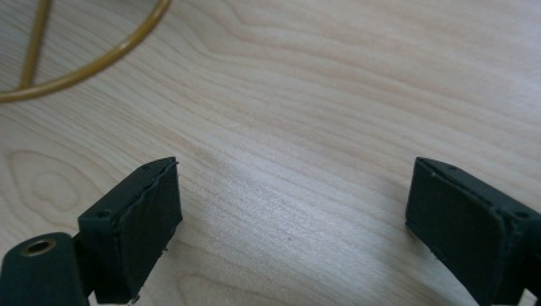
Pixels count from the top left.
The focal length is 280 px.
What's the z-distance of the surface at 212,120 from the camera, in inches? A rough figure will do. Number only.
5
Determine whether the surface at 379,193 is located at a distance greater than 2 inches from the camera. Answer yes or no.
Yes
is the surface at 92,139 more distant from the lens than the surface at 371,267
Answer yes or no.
Yes
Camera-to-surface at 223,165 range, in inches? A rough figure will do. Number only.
5
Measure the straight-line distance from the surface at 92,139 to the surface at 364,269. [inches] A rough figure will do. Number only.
5
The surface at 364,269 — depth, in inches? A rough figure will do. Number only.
4
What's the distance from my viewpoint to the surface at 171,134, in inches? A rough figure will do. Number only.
5
